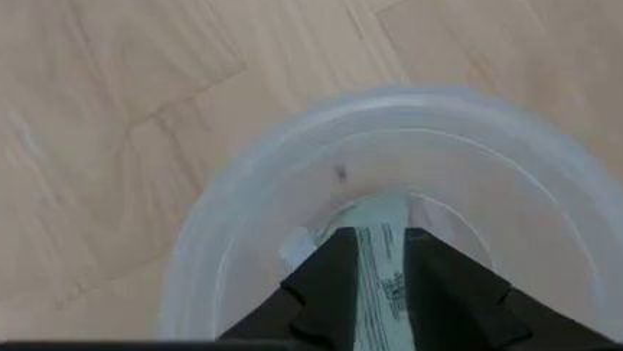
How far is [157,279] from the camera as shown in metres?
0.158

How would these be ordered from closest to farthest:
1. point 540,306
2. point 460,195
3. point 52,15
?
point 540,306
point 460,195
point 52,15

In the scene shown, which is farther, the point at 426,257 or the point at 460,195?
the point at 460,195

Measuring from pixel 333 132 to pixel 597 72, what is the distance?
90mm

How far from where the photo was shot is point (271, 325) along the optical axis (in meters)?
0.063

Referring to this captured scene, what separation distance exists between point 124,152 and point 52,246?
0.040 m

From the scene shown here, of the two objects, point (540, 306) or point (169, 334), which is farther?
point (169, 334)

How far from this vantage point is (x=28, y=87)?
0.170m

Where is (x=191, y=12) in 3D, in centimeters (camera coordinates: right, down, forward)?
(-4.3, -5.8, 16.6)

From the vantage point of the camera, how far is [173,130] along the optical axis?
6.40 inches

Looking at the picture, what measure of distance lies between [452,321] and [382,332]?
0.182ft

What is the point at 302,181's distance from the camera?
0.150 metres

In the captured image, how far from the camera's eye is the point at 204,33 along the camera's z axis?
6.50 inches

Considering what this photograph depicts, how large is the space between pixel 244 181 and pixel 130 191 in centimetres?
4.1

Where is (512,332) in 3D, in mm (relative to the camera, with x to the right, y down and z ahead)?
(26, 20, 60)

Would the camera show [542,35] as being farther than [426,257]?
Yes

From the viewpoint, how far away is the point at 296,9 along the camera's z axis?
0.532 feet

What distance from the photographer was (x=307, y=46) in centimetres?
16.0

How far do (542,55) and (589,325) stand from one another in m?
0.087

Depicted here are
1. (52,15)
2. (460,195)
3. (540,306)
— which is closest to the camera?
(540,306)

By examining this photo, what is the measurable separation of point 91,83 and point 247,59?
2.23 inches

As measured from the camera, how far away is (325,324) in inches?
2.49

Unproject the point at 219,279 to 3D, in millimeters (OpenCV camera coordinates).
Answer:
(-29, 33, 151)
